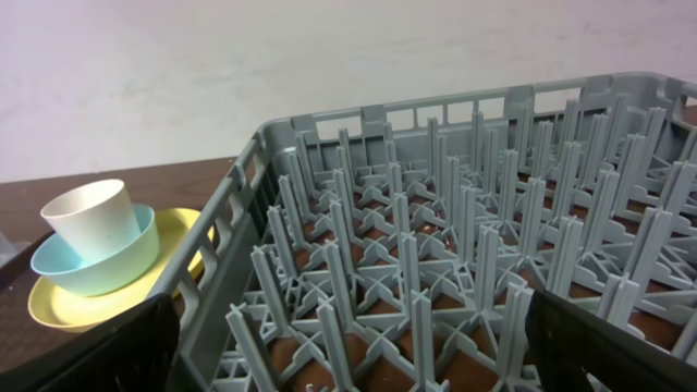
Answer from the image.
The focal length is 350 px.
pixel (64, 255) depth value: 37.1 centimetres
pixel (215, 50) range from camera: 55.2 centimetres
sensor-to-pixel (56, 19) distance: 54.3 centimetres
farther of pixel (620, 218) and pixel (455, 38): Pixel (455, 38)
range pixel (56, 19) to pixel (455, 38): 61.5 centimetres
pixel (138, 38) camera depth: 55.0 centimetres
